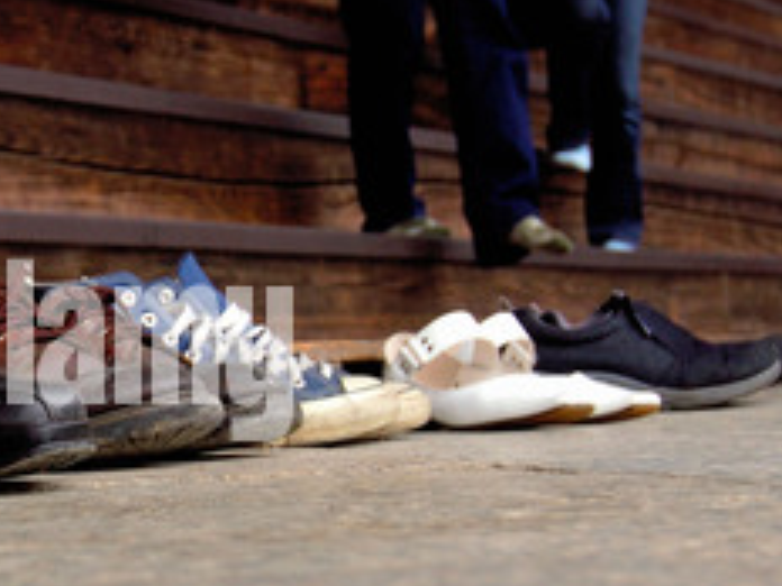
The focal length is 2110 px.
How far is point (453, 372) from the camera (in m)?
2.093
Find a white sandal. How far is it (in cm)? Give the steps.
Pixel: (476, 378)
Opposite edges: (385, 341), (588, 415)
Size in pixels = sqrt((588 - 385)^2 + (415 - 341)^2) = 216 px
Physical size: about 21.1 cm
Depth = focal length * physical size / size in pixels = 2110 * 21.1 / 216 = 206.1 cm
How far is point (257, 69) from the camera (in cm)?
263.8
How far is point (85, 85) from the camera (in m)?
2.343
